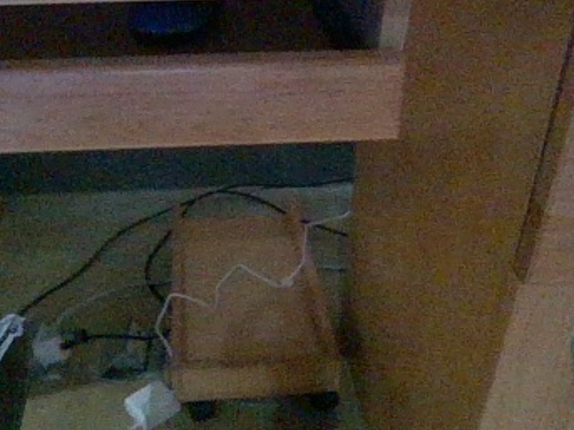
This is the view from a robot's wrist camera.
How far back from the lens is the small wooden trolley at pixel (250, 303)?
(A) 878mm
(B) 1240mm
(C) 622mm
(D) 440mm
(B) 1240mm

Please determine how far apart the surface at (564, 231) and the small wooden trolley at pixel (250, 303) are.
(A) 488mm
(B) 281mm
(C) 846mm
(C) 846mm

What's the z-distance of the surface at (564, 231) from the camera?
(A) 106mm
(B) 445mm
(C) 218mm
(B) 445mm

